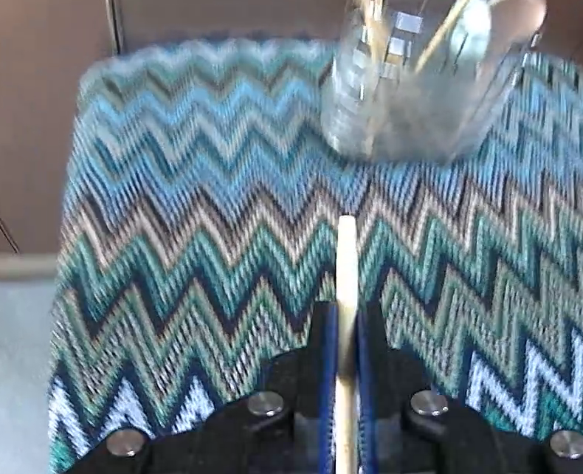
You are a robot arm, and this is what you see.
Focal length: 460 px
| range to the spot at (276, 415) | 8.1 cm. |
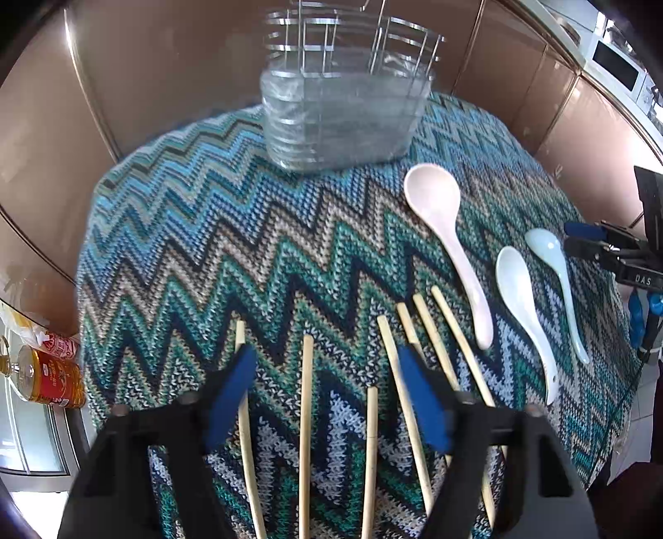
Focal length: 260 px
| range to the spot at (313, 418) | 12.3 cm. |
